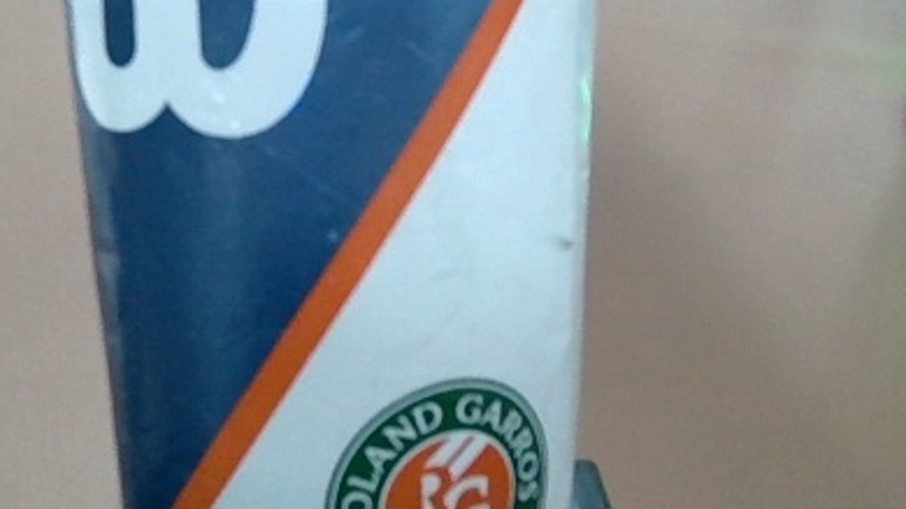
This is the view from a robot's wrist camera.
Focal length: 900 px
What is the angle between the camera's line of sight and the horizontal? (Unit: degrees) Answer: 38°
